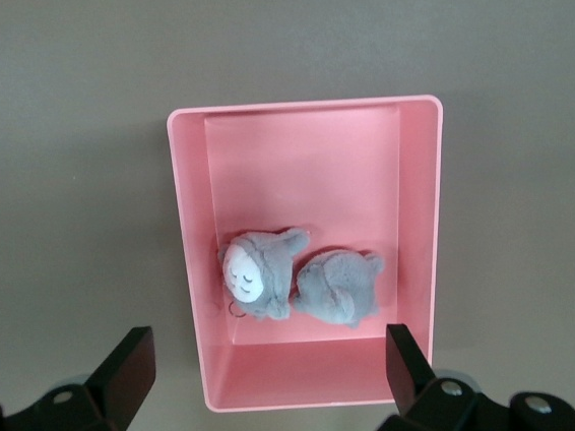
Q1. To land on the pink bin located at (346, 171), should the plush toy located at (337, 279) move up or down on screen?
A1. up

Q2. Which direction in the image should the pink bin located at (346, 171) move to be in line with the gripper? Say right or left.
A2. left

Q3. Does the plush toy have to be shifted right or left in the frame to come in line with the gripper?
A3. left

